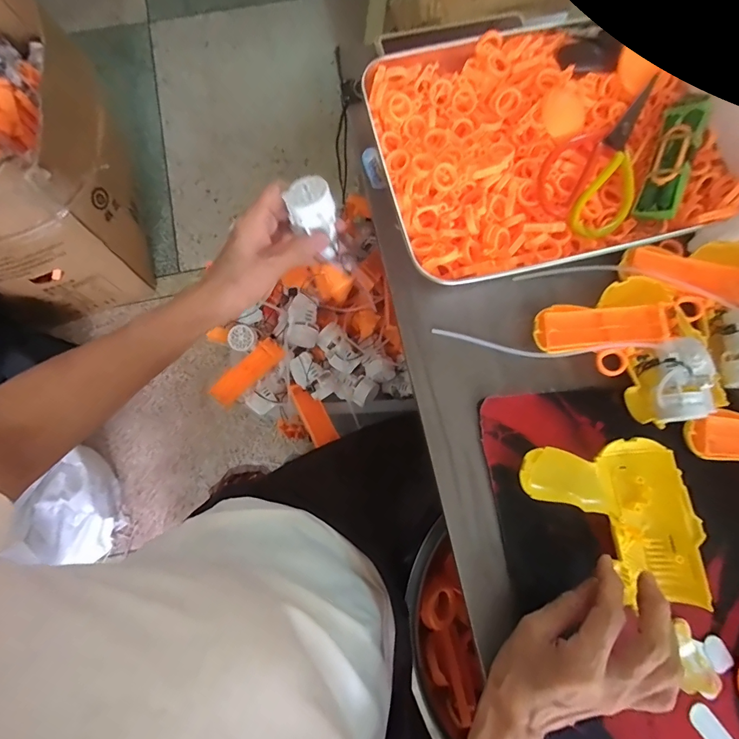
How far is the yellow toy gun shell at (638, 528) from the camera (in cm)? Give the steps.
Edges: (526, 454), (712, 610)
Physical span ≈ 19.9 cm
Span in the image = sqrt((712 - 526)^2 + (610 - 454)^2) = 243 px
Focal length ≈ 410 px
Distance = focal length * physical span / span in the image = 410 * 19.9 / 243 = 33.6 cm
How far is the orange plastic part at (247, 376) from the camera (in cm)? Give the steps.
Edges: (215, 399), (278, 344)
Physical span ≈ 11.4 cm
Span in the image = sqrt((278 - 215)^2 + (399 - 344)^2) = 84 px
Distance = focal length * physical span / span in the image = 410 * 11.4 / 84 = 55.6 cm
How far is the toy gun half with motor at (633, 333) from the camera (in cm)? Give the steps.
Edges: (534, 341), (672, 290)
Physical span ≈ 12.7 cm
Span in the image = sqrt((672 - 534)^2 + (341 - 290)^2) = 147 px
Distance = focal length * physical span / span in the image = 410 * 12.7 / 147 = 35.4 cm
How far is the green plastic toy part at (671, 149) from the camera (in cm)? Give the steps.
Edges: (695, 93), (653, 221)
Physical span ≈ 12.0 cm
Span in the image = sqrt((695 - 653)^2 + (221 - 93)^2) = 135 px
Distance = focal length * physical span / span in the image = 410 * 12.0 / 135 = 36.4 cm
